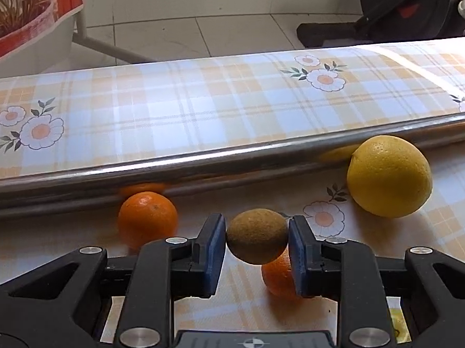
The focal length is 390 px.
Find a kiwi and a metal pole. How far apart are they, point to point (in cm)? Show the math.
Kiwi: pixel (257, 233), depth ≈ 13.4 cm
Metal pole: pixel (196, 172), depth ≈ 24.8 cm
Gap across the image ≈ 3.9 cm
Depth gap = 24.8 - 13.4 = 11.4 cm
Distance = sqrt(gap across the image^2 + depth gap^2) = sqrt(3.9^2 + 11.4^2) = 12.0 cm
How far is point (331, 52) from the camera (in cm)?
43.3
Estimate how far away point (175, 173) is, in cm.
24.3
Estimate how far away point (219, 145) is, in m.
0.301
